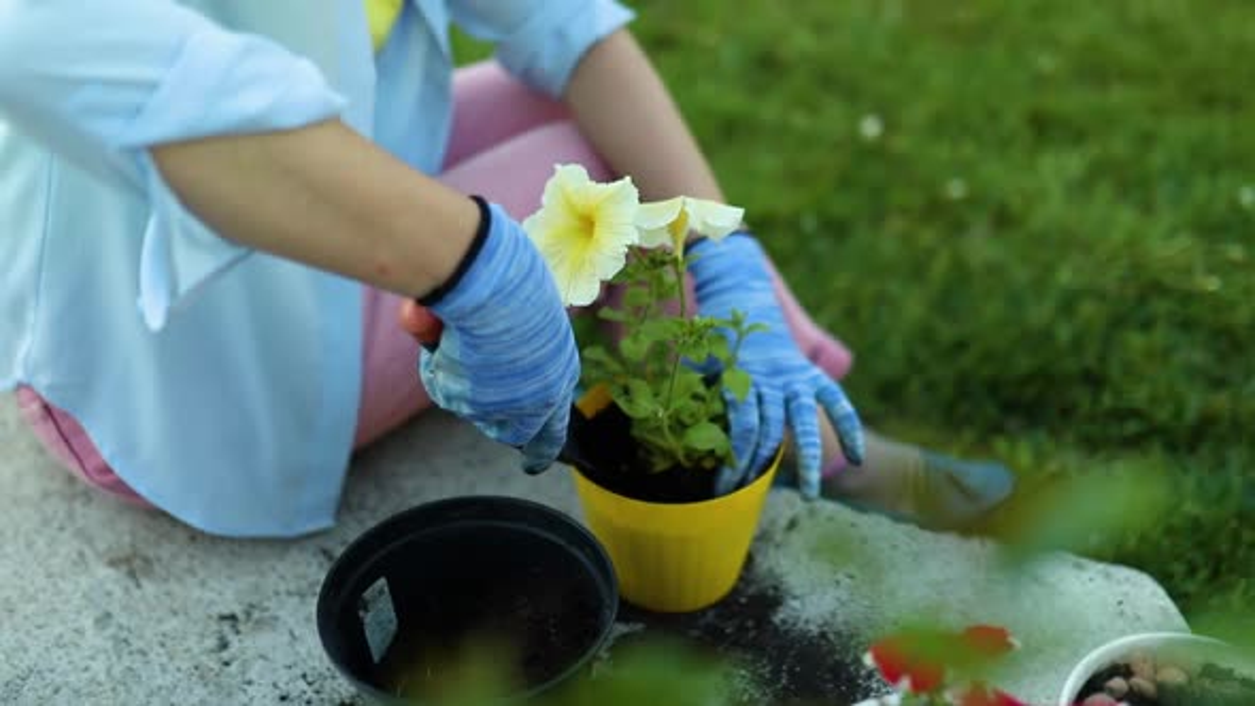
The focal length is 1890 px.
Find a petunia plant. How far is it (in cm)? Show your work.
Position in the image: (645, 313)
Edges: (579, 166), (709, 468)
Apparent size = √((709 - 579)² + (468 - 166)²) = 329 px
Physical size ≈ 19.7 cm
Depth = focal length · physical size / apparent size = 1890 · 19.7 / 329 = 113.2 cm
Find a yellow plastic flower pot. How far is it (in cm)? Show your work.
Position in the image: (675, 543)
Edges: (603, 543), (751, 539)
Apparent size = √((751 - 603)² + (543 - 539)²) = 148 px
Physical size ≈ 9.3 cm
Depth = focal length · physical size / apparent size = 1890 · 9.3 / 148 = 118.8 cm
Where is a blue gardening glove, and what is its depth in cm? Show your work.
Position in the image: (505, 343)
Edges: (479, 198), (528, 471)
Apparent size = √((528 - 479)² + (471 - 198)²) = 277 px
Physical size ≈ 15.2 cm
Depth = focal length · physical size / apparent size = 1890 · 15.2 / 277 = 103.7 cm
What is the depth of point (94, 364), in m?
1.214
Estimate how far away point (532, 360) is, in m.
1.040
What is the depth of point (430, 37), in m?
1.295
